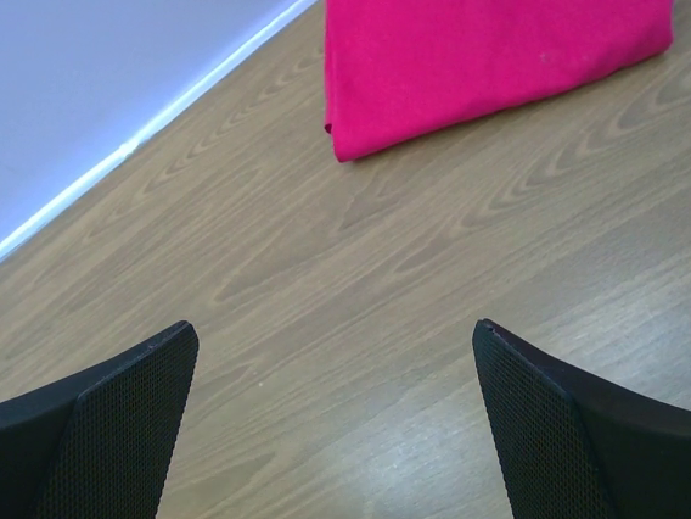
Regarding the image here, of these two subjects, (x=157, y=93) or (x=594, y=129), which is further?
(x=157, y=93)

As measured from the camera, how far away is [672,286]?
0.267 m

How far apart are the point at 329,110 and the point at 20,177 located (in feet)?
1.325

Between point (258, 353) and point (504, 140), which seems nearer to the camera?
point (504, 140)

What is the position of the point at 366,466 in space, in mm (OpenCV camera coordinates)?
(14, 139, 319)

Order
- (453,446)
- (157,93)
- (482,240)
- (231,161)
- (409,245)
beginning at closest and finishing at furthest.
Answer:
1. (453,446)
2. (482,240)
3. (409,245)
4. (231,161)
5. (157,93)

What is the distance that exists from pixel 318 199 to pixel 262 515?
249 mm

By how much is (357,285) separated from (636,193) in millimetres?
196

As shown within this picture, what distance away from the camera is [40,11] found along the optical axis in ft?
1.410

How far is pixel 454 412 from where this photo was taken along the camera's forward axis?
0.303 metres

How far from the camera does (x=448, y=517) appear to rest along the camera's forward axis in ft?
0.937

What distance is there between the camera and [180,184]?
0.497 m

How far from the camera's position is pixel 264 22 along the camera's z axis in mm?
505

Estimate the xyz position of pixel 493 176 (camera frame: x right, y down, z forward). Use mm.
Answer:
(105, -59, 338)

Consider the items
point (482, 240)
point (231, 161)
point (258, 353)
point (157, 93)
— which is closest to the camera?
point (482, 240)

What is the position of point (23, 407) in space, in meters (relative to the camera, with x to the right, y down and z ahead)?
(-0.057, 0.026, 0.084)

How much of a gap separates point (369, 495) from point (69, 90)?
485mm

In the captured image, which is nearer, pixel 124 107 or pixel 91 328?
pixel 91 328

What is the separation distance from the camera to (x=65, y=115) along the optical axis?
51.9 cm

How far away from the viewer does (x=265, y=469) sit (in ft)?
1.157

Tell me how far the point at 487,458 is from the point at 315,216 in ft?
0.738

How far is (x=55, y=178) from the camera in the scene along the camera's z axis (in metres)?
0.582

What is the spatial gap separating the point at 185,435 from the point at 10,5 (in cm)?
39.9
